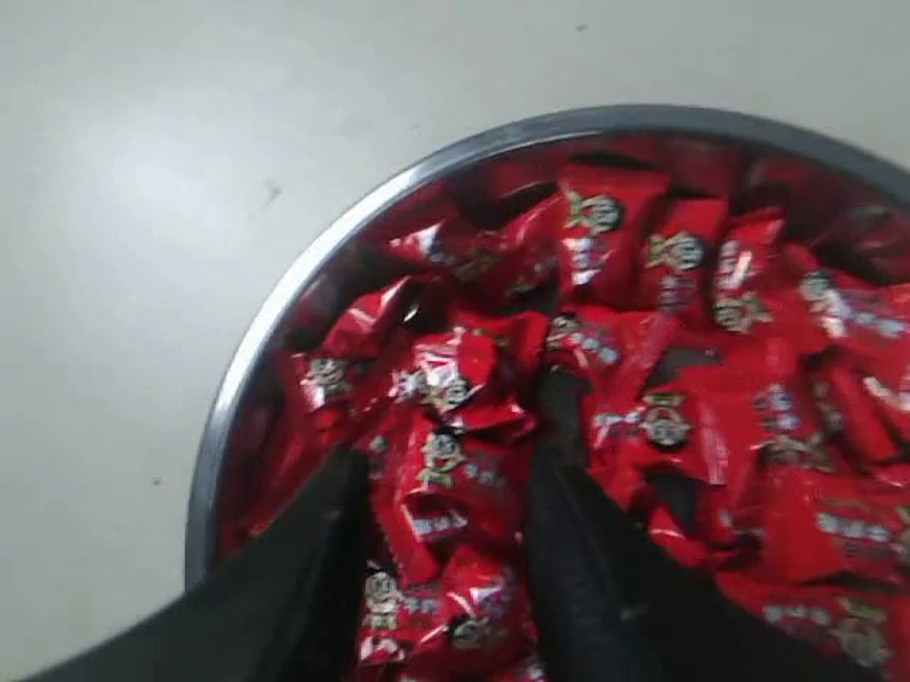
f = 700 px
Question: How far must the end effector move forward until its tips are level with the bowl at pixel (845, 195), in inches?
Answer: 2.8 inches

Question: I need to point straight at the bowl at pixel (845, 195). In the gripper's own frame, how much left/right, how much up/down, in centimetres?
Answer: Right by 9.8 centimetres, up by 3.8 centimetres

